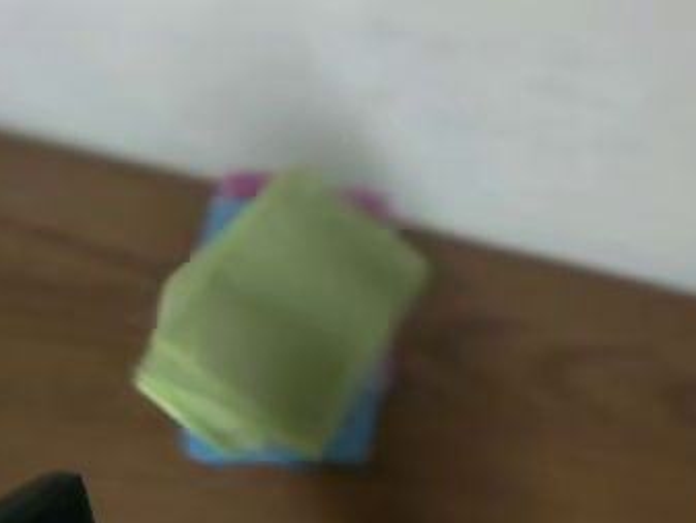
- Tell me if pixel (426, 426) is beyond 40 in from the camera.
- no
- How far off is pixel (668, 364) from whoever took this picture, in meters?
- The depth is 0.545 m.
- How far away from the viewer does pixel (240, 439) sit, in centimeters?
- Pixel (240, 439) sits about 38.6 cm away.
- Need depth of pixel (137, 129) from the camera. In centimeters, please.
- 57.9 cm, roughly.
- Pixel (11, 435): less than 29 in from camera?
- yes
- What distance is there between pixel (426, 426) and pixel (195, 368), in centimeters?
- It's about 18.4 cm.
